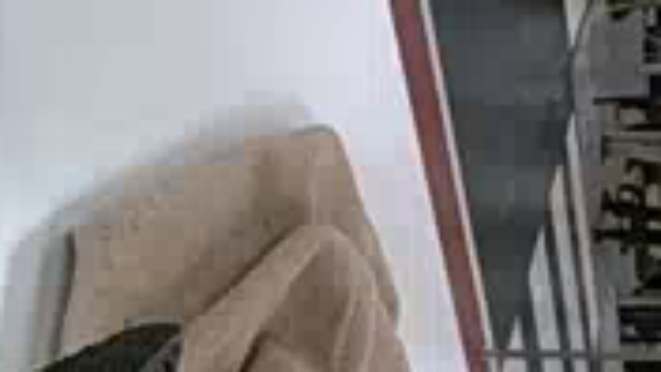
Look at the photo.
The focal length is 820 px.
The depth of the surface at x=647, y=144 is 728 centimeters.
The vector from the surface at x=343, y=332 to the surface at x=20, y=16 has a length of 21 centimeters.
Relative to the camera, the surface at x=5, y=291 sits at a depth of 30 centimeters.
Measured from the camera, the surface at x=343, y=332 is 42 centimeters away.
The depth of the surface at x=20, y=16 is 31 centimeters.
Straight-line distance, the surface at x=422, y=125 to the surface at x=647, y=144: 489 centimeters.
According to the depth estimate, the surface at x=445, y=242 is 334 centimeters from the camera.
